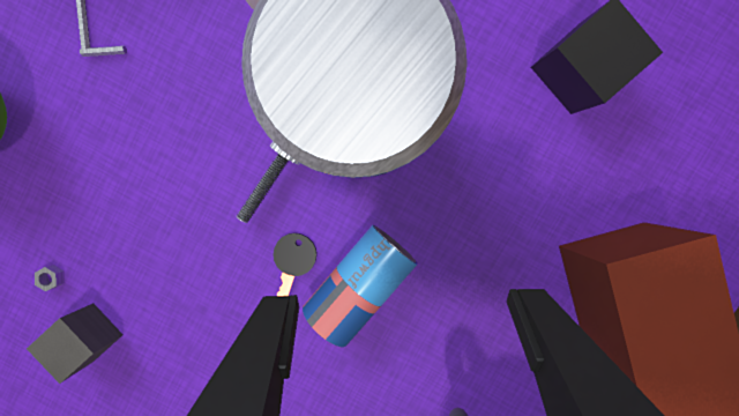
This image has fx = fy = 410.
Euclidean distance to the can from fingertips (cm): 6.4
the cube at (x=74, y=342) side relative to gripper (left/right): left
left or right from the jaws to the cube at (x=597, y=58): right
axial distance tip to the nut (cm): 9.5
